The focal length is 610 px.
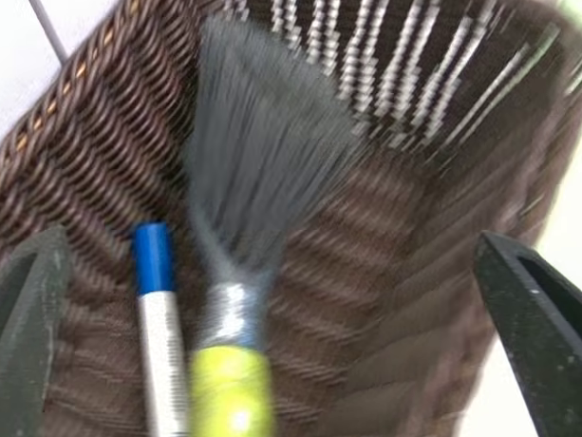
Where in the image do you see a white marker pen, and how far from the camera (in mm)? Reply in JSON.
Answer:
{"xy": [165, 372], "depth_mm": 273}

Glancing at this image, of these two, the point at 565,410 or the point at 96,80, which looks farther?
the point at 96,80

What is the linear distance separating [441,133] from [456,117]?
1.3 cm

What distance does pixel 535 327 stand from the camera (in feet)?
0.36

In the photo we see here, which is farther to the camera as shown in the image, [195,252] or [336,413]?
[195,252]

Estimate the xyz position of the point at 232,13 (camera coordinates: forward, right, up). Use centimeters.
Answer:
(32.9, -3.2, 10.6)

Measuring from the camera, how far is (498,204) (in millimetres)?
239

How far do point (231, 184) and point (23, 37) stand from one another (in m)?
0.10

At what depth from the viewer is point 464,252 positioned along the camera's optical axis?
0.792ft

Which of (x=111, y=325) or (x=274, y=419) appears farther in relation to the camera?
(x=111, y=325)

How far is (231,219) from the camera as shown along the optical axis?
0.27 metres

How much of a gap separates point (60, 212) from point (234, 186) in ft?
0.26

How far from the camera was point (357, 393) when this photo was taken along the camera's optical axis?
0.844ft

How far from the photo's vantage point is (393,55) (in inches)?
12.44

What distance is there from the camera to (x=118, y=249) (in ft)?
1.01

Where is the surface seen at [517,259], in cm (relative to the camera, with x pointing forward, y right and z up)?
(12.2, 4.3, -0.8)

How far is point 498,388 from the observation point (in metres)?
0.30

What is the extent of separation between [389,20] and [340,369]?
0.546ft
